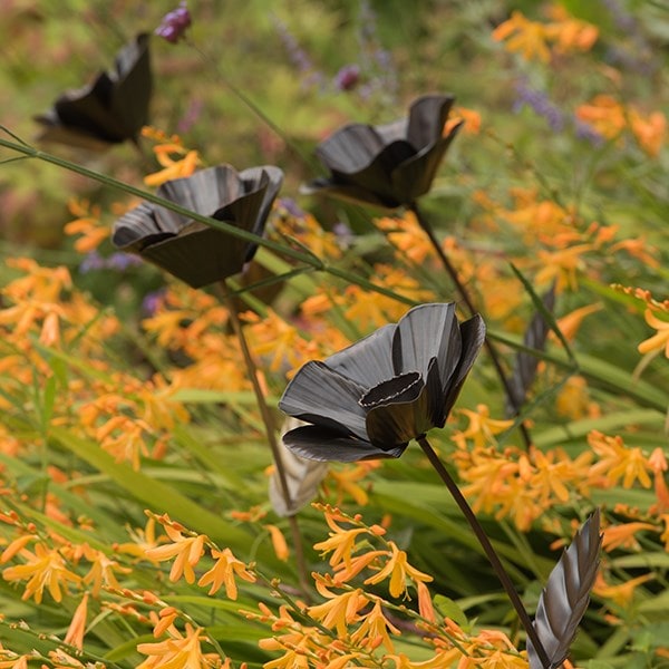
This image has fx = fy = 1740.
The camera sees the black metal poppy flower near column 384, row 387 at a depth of 0.767 m.
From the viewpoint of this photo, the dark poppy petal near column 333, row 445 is 0.773 m away.
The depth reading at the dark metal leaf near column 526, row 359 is 1.044 m.
